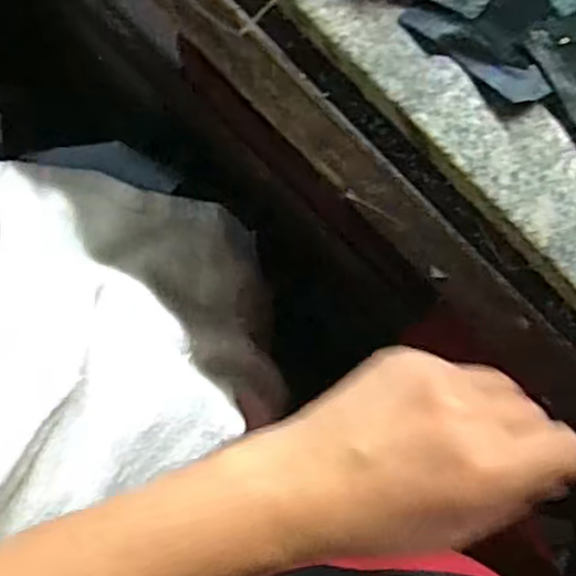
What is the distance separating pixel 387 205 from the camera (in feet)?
1.282

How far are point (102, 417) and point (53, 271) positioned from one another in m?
0.088

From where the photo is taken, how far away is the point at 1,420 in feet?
1.295

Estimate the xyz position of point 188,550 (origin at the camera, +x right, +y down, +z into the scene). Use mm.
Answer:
(-36, 98, 267)

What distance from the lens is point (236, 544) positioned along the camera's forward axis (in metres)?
0.264

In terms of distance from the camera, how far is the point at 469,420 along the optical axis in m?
0.260

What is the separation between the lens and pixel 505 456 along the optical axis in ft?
0.846

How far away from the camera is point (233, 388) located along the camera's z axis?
1.671 ft

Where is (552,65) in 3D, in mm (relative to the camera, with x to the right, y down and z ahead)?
(119, -99, 328)

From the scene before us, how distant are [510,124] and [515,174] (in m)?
0.023

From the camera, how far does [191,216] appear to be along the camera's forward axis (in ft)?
1.832

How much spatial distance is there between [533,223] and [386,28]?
110mm

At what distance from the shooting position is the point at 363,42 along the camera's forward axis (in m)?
0.336

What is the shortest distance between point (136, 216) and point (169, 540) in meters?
0.299

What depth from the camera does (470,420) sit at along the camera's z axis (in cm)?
26.0

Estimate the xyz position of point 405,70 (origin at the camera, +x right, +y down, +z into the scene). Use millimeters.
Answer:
(54, -97, 334)

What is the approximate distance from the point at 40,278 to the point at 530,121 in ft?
0.903
